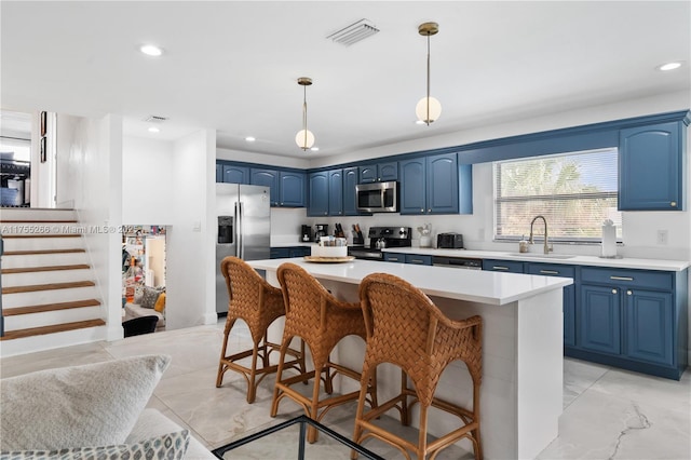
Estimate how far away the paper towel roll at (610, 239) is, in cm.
380.5
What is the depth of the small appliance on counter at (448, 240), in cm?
522.7
